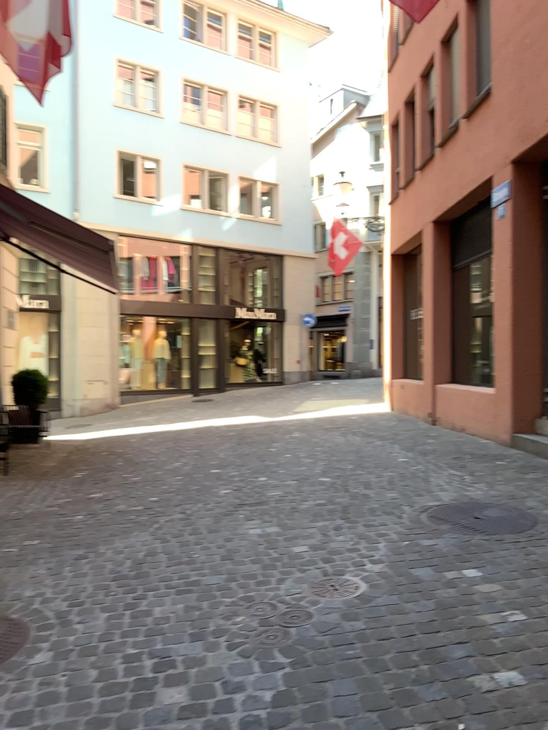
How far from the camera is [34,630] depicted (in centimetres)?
270

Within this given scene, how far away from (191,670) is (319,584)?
91cm

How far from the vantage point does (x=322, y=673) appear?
7.29ft

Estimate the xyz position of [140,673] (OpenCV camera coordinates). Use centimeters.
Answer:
(-51, 117, 230)

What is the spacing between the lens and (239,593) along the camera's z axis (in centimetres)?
298

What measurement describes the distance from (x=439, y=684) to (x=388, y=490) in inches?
106

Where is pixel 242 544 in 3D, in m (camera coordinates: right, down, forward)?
(-0.20, 1.10, 3.70)

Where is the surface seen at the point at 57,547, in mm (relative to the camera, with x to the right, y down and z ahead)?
(-1384, 1173, 3875)

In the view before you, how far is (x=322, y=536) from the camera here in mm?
3781

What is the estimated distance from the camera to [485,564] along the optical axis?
3.16 meters

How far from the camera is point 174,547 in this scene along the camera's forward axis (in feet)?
12.2

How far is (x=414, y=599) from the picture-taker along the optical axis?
280cm

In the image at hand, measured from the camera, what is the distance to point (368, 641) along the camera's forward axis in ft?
7.96

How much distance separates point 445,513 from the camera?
4121 millimetres
